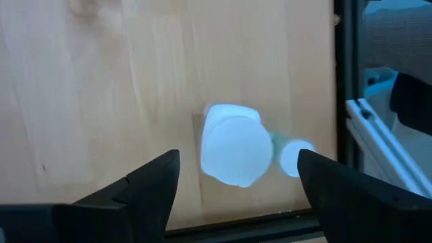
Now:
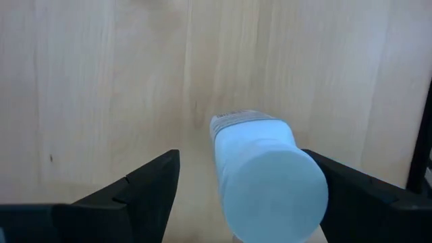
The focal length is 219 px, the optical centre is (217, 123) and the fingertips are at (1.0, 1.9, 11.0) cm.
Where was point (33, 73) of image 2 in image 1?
[15, 102]
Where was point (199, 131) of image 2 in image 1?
[157, 126]
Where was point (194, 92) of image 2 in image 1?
[144, 96]
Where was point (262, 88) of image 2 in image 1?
[197, 84]
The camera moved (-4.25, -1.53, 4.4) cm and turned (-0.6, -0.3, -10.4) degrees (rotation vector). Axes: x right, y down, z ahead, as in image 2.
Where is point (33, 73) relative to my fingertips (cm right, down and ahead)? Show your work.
Match in image 1: (15, 102)
Lens distortion: small
With the camera's turn undone = (15, 102) rotated by (0.6, 0.3, 10.4) degrees = (24, 64)
Shift in x = 24 − 33 = -9 px, too small to triangulate
Depth ≈ 14.1 cm
Right of the camera ≈ -12.0 cm
Down from the camera ≈ -3.3 cm
Offset = (right, down, depth) − fingertips = (-12.0, -3.3, 14.1) − (1.0, 1.9, 11.0) = (-13.0, -5.2, 3.1) cm
Between the fingers? no
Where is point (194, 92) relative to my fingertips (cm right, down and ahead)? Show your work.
Match in image 1: (144, 96)
Lens distortion: small
With the camera's turn undone = (144, 96) rotated by (0.6, 0.3, 10.4) degrees = (151, 81)
Shift in x = 151 − 194 = -43 px
Pixels from centre = 151 − 217 = -66 px
Depth = (focal length × move right − pixels from centre × move ahead) / shift = (219 × (-4.25) − (-66) × 4.4) / (-43) = (-930.75 − (-290.4)) / (-43) = -640.35 / (-43) = 14.9 cm
Right of the camera = (x − centre x) × depth / focal length = (194 − 217) × 14.9 / 219 = -1.6 cm
Down from the camera = (y − centre y) × depth / focal length = (92 − 123) × 14.9 / 219 = -2.1 cm
Offset = (right, down, depth) − fingertips = (-1.6, -2.1, 14.9) − (1.0, 1.9, 11.0) = (-2.6, -4.0, 3.9) cm
Between the fingers? no
